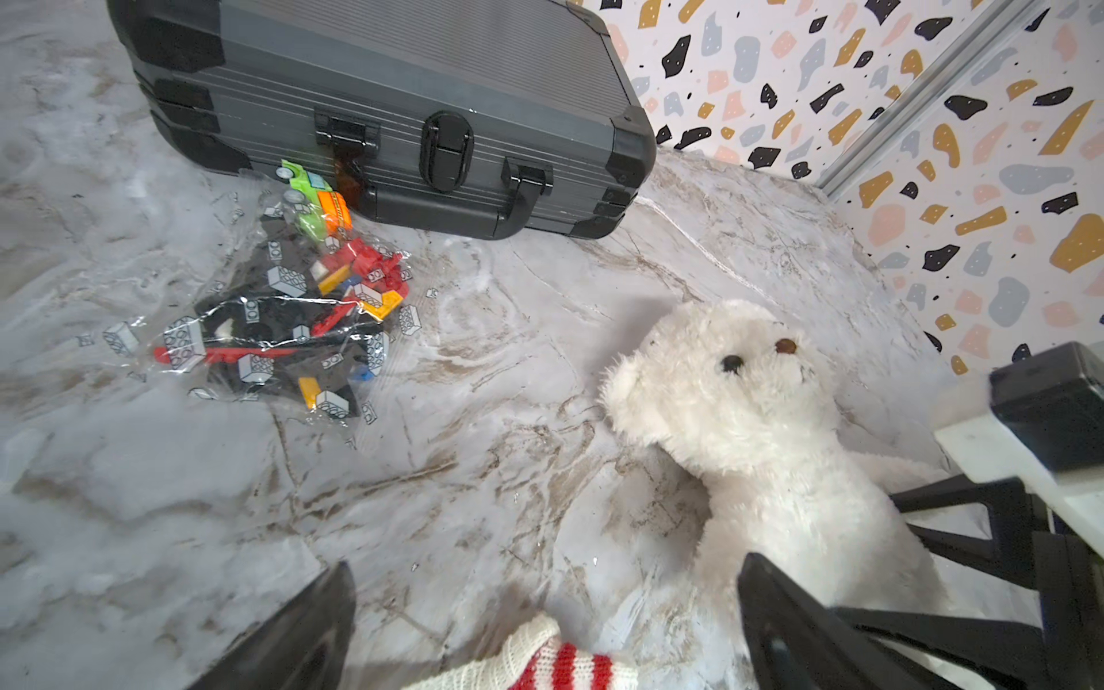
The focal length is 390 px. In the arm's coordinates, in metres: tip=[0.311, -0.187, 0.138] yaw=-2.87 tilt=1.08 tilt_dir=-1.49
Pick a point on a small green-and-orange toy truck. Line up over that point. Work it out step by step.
Small green-and-orange toy truck: pixel (314, 200)
Going straight down, the gripper lands at: (451, 615)
Offset right in the picture ≈ -0.120 m
Offset up in the picture ≈ 0.211 m
Picture right, in the arm's axes = (cos(yaw), sin(yaw)) = (cos(-2.87), sin(-2.87)) = (-0.963, -0.268)
Picture up, in the arm's axes = (-sin(yaw), cos(yaw)) = (0.268, -0.963)
Move = offset right × picture right + offset up × picture up = -0.120 × (-0.963, -0.268) + 0.211 × (0.268, -0.963) = (0.172, -0.171) m
Goal = tip + move = (0.311, -0.187) + (0.172, -0.171) = (0.483, -0.358) m
Distance to move = √(0.172² + (-0.171)²) = 0.243 m
Lined up before moving (within 0.02 m)? 0.243 ≥ 0.02, so no
